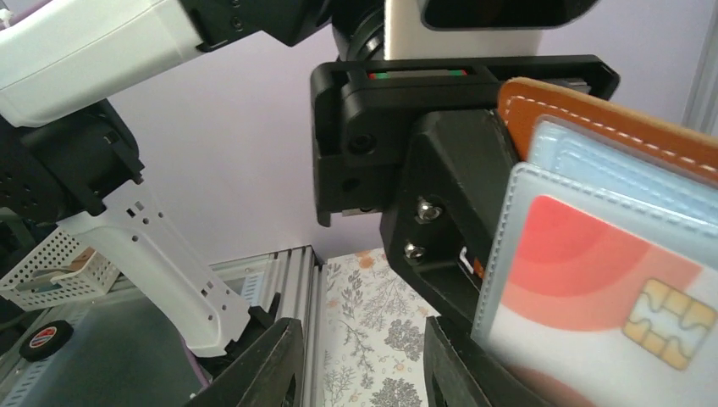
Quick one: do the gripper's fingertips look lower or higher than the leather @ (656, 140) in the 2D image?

Lower.

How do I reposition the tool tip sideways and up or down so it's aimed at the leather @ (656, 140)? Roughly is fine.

Right by 5 cm, up by 6 cm.

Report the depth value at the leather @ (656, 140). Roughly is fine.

6 cm.

